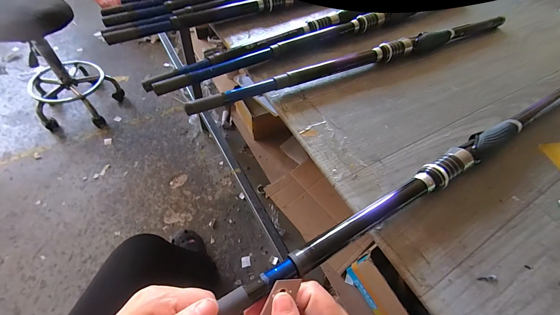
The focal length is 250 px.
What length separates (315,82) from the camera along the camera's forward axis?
0.37 meters

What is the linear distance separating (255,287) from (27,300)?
1130mm

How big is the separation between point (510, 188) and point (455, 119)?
4.35 inches

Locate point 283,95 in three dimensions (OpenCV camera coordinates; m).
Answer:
(0.005, -0.085, 0.349)

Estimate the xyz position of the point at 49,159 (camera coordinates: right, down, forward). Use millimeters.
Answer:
(-1050, 9, 1160)

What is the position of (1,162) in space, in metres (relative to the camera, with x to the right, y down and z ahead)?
(-1.233, 0.021, 1.127)

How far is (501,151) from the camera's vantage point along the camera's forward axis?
0.30m

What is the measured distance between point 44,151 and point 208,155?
74.0 centimetres

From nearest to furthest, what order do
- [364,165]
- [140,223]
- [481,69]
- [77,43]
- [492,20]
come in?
[364,165] < [481,69] < [492,20] < [140,223] < [77,43]

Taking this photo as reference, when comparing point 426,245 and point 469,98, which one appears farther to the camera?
point 469,98

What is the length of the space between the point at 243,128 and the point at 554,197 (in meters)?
1.03

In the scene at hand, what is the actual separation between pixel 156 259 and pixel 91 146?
92.5 centimetres

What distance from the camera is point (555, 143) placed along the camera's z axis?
13.22 inches

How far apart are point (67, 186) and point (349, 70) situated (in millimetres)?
1271

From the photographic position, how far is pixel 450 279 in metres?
0.22

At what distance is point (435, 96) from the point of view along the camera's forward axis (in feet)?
1.24

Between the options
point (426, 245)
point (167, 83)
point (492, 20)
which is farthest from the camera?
point (492, 20)

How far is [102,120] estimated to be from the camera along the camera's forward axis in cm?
128.2

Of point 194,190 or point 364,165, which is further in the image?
point 194,190

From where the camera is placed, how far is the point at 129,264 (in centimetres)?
54.6

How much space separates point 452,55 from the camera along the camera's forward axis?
452 millimetres

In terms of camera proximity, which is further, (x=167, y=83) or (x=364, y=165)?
(x=167, y=83)

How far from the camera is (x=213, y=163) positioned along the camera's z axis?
48.18 inches
